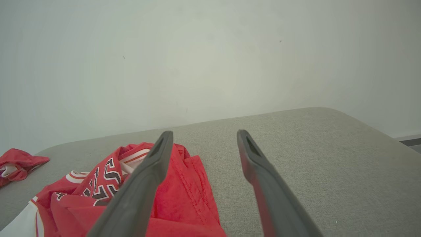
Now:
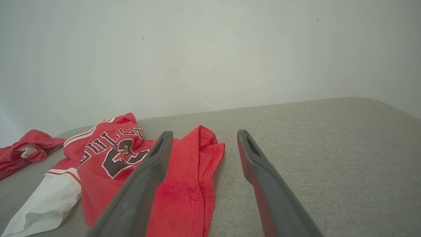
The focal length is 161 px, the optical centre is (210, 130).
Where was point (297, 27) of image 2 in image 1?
[263, 48]
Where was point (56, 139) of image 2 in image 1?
[36, 157]
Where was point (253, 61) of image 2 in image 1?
[227, 77]
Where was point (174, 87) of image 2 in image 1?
[155, 102]
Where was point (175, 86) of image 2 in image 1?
[156, 101]
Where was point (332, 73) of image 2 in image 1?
[297, 86]
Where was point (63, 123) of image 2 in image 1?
[42, 140]
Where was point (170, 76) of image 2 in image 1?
[151, 92]
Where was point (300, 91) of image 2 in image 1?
[271, 103]
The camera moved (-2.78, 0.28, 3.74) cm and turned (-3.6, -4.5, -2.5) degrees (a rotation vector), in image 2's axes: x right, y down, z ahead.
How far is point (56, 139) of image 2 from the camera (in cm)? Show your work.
Match in image 1: (36, 157)
Lens distortion: too large to triangulate
Depth by eye ≈ 44.7 cm
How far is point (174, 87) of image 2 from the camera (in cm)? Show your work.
Match in image 1: (155, 102)
Lens distortion: small
Corrected for the turn = (155, 102) rotated by (3.6, 4.5, 2.5) degrees = (170, 90)
Disparity in x = 170 − 174 = -4 px, too small to triangulate
Depth by eye ≈ 62.8 cm
